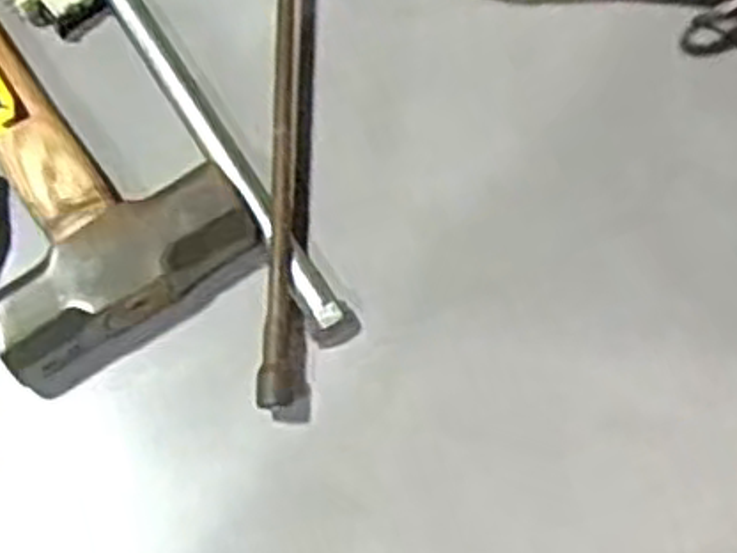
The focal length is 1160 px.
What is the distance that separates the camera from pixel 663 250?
1.655 feet

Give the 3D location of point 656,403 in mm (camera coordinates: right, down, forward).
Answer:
(117, 52, 480)

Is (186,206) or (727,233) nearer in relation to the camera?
(186,206)

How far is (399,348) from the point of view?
481 mm

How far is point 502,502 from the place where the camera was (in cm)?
46.2

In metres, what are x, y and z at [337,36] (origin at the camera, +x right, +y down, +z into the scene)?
(-0.014, -0.106, 0.511)

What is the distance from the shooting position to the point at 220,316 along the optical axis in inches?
18.79

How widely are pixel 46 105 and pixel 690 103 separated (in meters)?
0.284

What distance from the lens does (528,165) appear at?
51.4 cm

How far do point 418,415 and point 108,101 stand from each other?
7.73 inches

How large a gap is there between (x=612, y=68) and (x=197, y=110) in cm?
18.8

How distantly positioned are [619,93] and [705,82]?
41mm

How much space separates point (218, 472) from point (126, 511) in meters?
0.039

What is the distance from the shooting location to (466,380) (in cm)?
48.1

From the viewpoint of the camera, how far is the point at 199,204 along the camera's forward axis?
0.457 meters

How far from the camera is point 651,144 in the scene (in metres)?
0.518

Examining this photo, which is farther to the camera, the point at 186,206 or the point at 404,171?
the point at 404,171

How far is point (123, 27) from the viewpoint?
508mm

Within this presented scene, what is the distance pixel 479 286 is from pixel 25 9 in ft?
0.770

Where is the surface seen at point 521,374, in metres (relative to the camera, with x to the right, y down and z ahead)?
(0.063, 0.041, 0.484)
